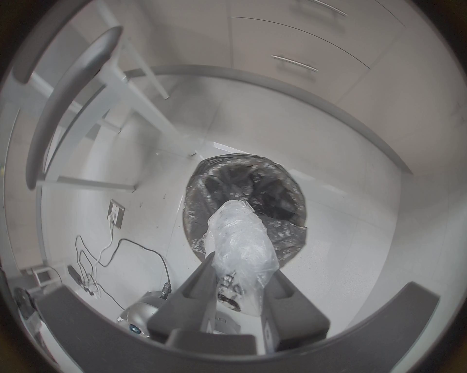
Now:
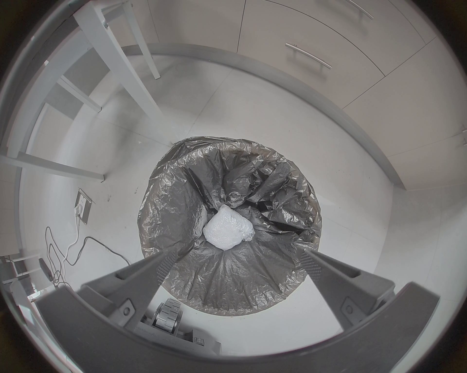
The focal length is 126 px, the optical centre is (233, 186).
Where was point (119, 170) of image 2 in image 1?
[147, 181]
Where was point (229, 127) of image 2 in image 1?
[236, 135]
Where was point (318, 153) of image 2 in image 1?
[318, 148]
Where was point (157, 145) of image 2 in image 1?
[177, 157]
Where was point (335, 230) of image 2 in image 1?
[341, 218]
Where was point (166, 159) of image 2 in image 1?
[194, 174]
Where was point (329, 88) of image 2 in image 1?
[321, 87]
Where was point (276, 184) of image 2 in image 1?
[269, 183]
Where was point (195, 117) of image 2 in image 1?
[206, 130]
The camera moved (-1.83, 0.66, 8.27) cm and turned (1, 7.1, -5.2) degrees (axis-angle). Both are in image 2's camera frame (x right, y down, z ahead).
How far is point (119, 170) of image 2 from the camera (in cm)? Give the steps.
Same point in image 1: (147, 181)
Lens distortion: too large to triangulate
Depth ≈ 35.2 cm
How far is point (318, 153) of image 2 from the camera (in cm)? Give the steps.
Same point in image 1: (318, 148)
Lens distortion: too large to triangulate
Depth ≈ 44.0 cm
